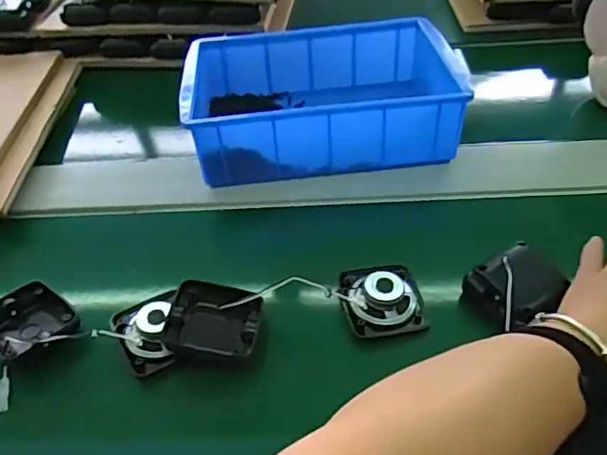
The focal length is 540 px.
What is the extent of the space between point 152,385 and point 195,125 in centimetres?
24.4

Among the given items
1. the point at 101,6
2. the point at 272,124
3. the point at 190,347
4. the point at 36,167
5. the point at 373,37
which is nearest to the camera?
the point at 190,347

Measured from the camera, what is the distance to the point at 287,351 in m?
0.435

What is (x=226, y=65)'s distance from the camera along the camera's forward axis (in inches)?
26.89

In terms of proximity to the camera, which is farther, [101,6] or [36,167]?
[101,6]

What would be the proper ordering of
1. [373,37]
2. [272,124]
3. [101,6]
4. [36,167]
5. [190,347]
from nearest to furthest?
[190,347] < [272,124] < [36,167] < [373,37] < [101,6]

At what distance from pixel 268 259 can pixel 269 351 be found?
29.5cm

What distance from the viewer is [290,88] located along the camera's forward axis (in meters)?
0.717

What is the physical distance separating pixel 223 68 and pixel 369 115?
238 mm

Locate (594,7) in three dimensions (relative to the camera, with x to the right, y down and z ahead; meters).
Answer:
(0.335, -0.254, 0.621)

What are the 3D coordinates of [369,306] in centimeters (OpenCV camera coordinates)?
(5.4, 6.5, 44.6)

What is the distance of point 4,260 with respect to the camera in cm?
54.8

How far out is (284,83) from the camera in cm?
71.3

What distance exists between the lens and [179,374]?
436 mm

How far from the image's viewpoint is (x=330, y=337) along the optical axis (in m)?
0.437

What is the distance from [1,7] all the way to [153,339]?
62.9 cm

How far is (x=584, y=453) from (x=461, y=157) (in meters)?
0.473

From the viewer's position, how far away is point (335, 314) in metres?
0.438

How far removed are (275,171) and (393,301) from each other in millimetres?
205

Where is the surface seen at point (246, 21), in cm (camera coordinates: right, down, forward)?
(-8.1, -29.3, 76.7)

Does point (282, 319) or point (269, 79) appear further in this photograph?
point (269, 79)

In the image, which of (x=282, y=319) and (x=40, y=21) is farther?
(x=40, y=21)

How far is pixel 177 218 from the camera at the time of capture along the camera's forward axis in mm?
647
